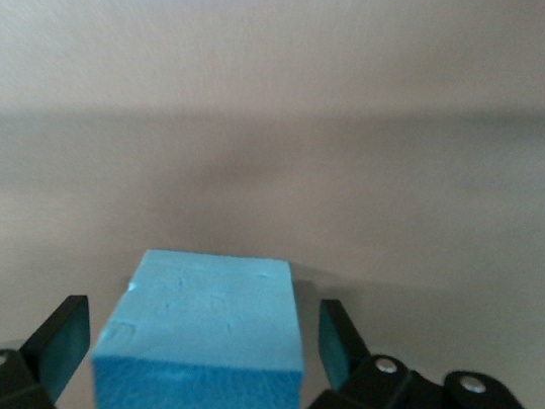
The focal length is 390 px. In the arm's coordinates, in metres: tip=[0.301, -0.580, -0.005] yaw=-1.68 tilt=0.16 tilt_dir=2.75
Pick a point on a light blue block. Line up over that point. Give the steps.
Light blue block: at (202, 333)
Going straight down, the gripper lands at: (205, 318)
Gap right in the picture ≈ 0.004 m
Gap up in the picture ≈ 0.026 m (measured parallel to the ground, though from here the point appears below the landing spot)
Picture right, in the arm's axes = (cos(yaw), sin(yaw)) = (cos(-1.68), sin(-1.68)) = (-0.109, -0.994)
Picture up, in the arm's axes = (-sin(yaw), cos(yaw)) = (0.994, -0.109)
Move = gap right × picture right + gap up × picture up = 0.004 × (-0.109, -0.994) + 0.026 × (0.994, -0.109) = (0.025, -0.007) m
Goal = tip + move = (0.301, -0.580) + (0.025, -0.007) = (0.326, -0.587) m
Length of the move = √(0.025² + (-0.007)²) = 0.026 m
Lined up already (within 0.02 m)? 0.026 ≥ 0.02, so no
